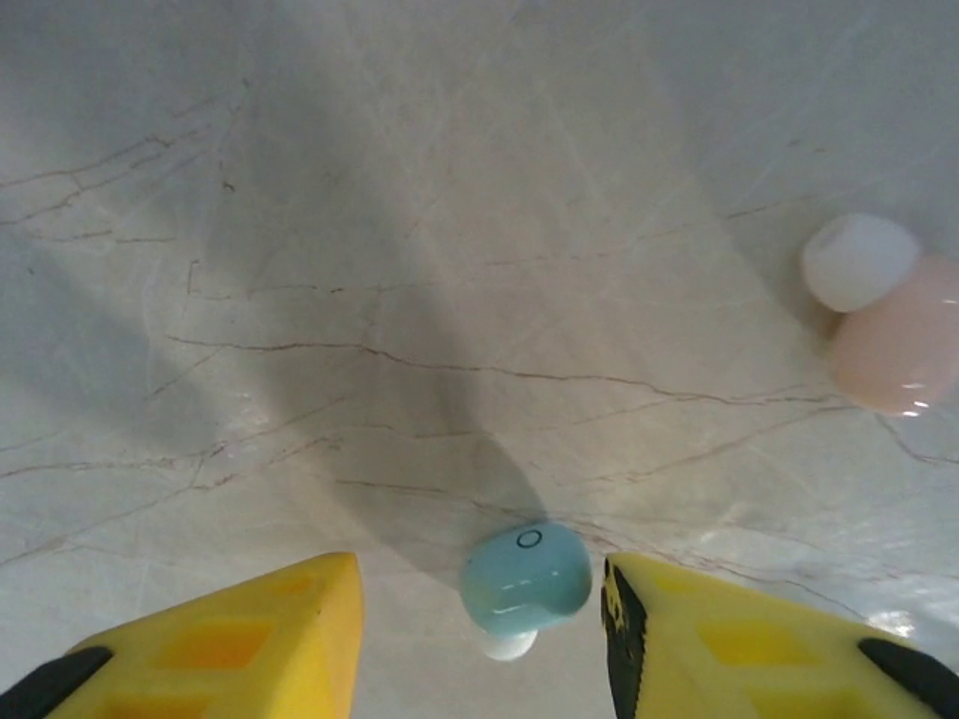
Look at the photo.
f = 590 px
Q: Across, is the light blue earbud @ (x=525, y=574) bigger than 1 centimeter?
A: yep
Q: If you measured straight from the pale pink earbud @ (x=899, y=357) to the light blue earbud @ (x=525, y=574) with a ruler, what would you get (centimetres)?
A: approx 6.1 centimeters
